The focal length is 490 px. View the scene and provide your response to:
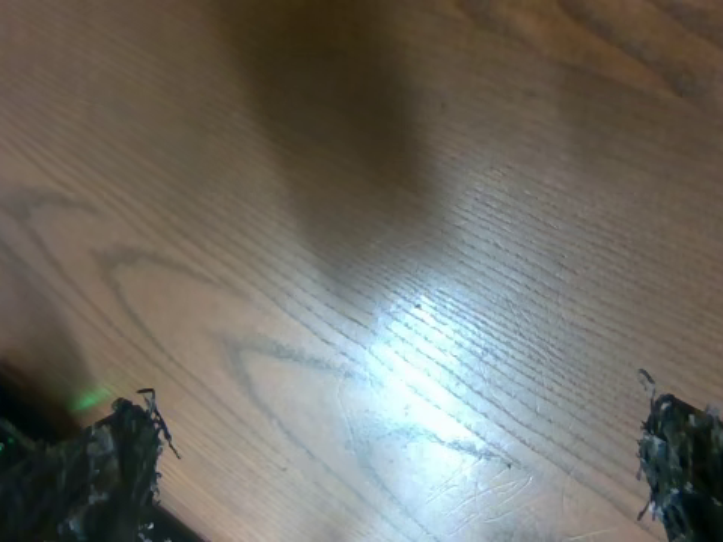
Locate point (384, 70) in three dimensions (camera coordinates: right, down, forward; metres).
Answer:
(0.011, -0.094, 0.227)

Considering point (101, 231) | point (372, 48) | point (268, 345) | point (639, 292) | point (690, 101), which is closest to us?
point (690, 101)

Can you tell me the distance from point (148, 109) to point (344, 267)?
0.15 m

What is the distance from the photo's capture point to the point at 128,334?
13.78 inches

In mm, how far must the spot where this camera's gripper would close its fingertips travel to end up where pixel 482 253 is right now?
149

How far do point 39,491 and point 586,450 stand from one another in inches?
8.92

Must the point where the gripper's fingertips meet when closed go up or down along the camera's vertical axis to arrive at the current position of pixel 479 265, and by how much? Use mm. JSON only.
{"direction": "up", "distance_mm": 37}

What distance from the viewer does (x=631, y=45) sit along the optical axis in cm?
18.2

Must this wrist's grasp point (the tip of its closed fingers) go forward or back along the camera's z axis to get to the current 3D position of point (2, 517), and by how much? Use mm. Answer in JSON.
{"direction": "back", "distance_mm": 32}

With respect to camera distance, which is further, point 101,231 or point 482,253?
point 101,231

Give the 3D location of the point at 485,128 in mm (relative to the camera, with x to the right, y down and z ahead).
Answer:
(55, -63, 213)

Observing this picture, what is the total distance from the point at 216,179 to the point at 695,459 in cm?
26.3

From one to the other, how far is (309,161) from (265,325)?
10.2 centimetres

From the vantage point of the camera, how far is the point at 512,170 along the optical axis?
0.21m

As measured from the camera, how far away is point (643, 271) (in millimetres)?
199

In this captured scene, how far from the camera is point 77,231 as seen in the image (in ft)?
1.14

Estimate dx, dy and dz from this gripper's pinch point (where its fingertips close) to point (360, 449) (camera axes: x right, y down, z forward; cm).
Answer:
(-0.5, 7.0, 19.0)

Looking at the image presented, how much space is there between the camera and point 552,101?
0.654ft

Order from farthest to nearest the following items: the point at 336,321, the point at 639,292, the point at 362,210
the point at 336,321 > the point at 362,210 > the point at 639,292

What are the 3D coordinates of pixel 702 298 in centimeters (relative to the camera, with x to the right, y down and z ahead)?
(14.0, 1.1, 19.1)

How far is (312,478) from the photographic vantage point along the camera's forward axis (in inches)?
12.09

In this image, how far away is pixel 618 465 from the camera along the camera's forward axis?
0.729ft

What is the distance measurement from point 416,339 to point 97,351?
252 mm

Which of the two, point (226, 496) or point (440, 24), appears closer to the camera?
point (440, 24)

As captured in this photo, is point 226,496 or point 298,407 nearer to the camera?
point 298,407

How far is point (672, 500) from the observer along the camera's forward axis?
0.08m

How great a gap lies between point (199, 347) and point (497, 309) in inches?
7.69
